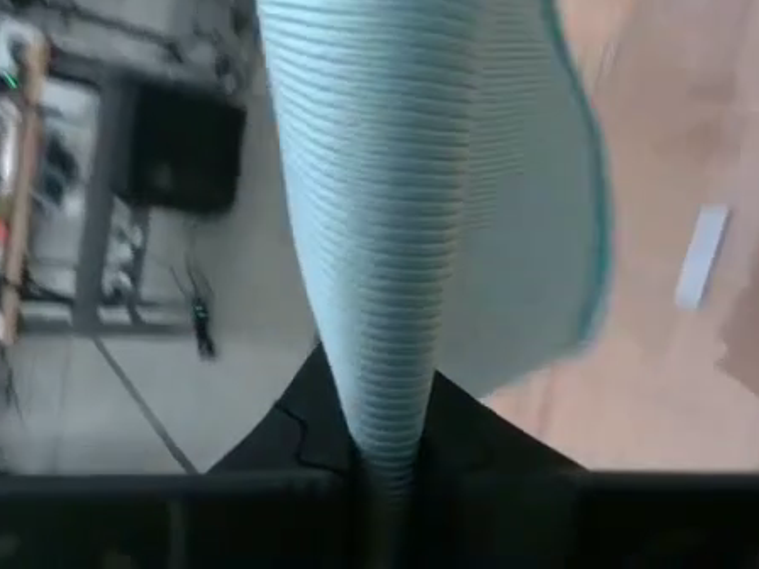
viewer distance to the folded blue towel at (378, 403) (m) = 0.073
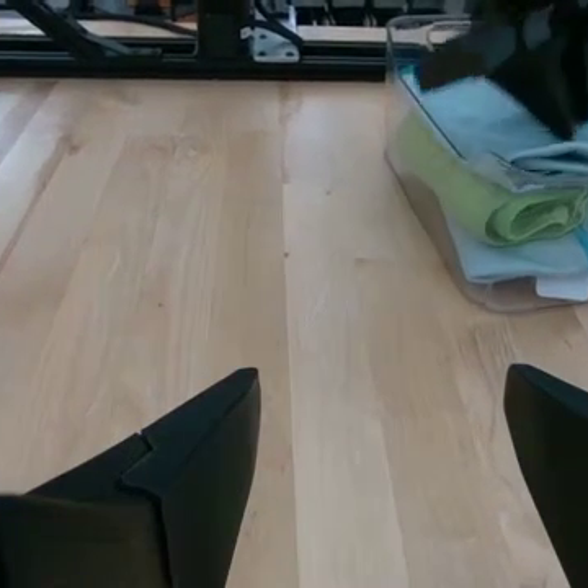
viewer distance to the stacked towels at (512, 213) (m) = 0.334
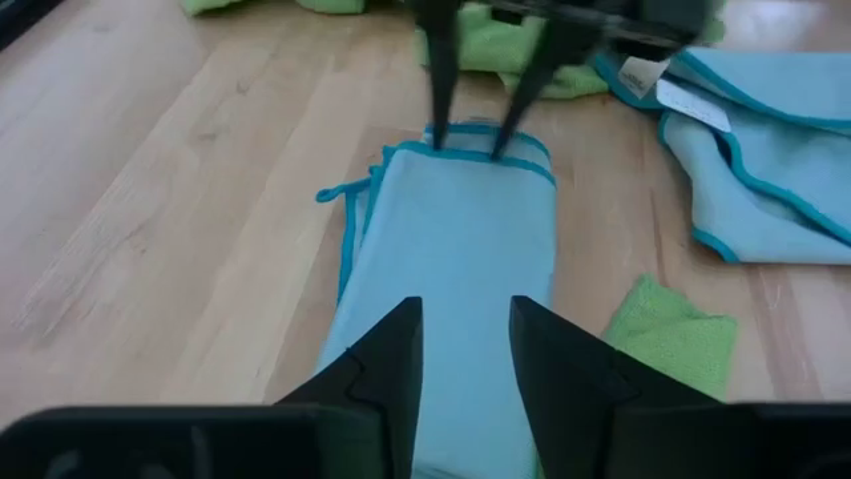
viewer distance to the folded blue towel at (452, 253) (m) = 0.211
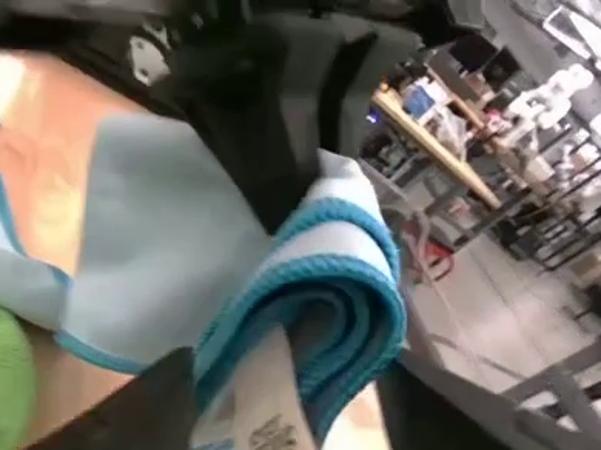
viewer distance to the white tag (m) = 0.099
